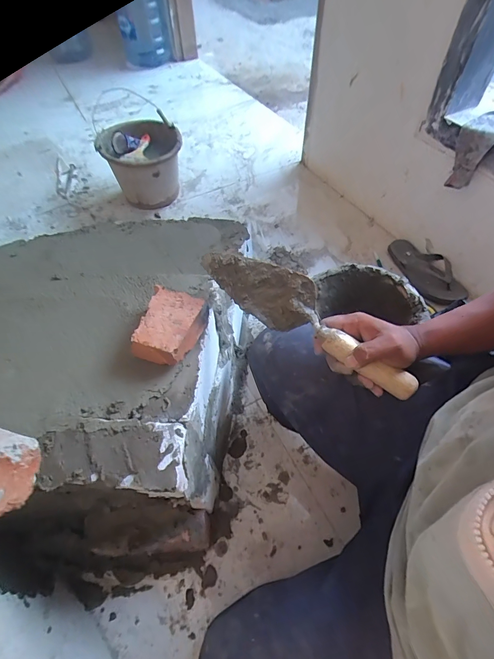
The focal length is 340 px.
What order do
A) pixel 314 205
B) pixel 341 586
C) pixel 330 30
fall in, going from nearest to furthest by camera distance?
1. pixel 341 586
2. pixel 330 30
3. pixel 314 205

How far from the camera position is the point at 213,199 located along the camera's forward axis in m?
1.197

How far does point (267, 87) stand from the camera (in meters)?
1.877

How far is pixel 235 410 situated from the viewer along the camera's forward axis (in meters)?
0.753

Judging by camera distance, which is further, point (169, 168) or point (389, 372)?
point (169, 168)

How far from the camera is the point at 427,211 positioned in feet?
3.041

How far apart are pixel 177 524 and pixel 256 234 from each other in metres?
0.850

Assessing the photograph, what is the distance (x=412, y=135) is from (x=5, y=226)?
1261 millimetres

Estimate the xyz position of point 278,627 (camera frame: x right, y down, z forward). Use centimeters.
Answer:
(3.7, 35.7, 40.4)

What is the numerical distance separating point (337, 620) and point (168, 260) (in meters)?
0.765

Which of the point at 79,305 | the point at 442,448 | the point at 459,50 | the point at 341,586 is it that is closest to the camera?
the point at 442,448

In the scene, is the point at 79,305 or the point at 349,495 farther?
the point at 349,495

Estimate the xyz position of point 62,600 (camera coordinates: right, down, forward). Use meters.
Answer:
(-0.287, 0.423, 0.526)

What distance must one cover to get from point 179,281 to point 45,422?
28.0 cm

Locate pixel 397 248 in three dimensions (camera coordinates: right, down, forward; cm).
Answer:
(45.0, -24.2, 101.1)

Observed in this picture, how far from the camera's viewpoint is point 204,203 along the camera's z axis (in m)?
1.195

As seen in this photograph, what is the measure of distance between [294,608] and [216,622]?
0.148 meters

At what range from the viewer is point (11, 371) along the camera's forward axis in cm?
46.2

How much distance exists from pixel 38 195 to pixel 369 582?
1444 millimetres

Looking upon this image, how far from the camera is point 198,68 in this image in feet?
5.575

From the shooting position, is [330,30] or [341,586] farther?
[330,30]

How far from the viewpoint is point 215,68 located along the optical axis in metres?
1.768

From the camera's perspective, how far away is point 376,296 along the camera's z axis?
0.825 m
